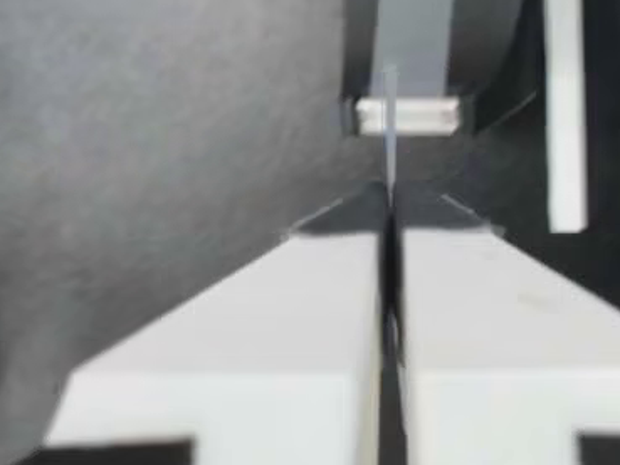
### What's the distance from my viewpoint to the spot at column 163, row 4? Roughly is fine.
The depth is 14in.

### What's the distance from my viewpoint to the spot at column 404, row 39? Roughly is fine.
The depth is 10in.

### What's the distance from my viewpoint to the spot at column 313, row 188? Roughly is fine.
The depth is 13in.

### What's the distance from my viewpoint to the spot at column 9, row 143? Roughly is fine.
The depth is 15in.

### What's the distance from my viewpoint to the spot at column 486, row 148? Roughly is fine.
The depth is 13in.

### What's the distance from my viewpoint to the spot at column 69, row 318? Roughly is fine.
The depth is 15in.

